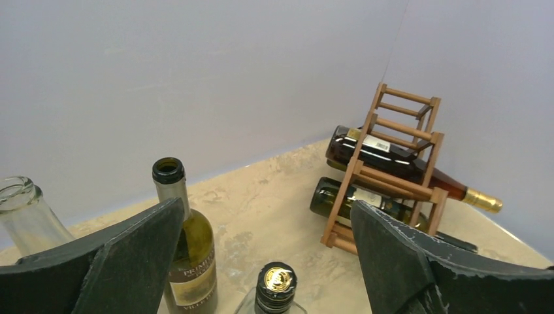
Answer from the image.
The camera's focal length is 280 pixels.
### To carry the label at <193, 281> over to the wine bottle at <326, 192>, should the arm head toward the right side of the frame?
yes

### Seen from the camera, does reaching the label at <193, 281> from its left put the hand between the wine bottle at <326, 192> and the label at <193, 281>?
no

